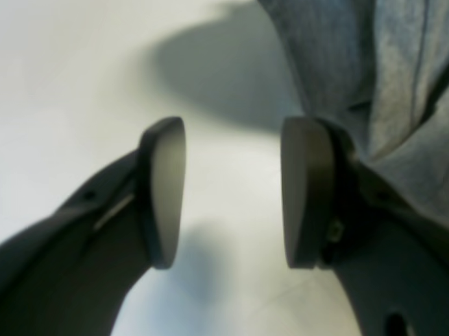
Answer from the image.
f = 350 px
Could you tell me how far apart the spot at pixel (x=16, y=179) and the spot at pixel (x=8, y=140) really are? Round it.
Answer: 2 cm
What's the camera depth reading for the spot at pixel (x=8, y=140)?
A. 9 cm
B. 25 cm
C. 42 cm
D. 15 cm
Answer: D.
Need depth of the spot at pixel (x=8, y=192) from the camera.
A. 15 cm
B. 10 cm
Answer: A.
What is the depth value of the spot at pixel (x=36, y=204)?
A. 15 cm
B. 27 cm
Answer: A.
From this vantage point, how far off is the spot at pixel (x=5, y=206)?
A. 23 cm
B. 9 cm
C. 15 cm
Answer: C.
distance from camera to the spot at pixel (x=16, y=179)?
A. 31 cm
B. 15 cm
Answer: B.
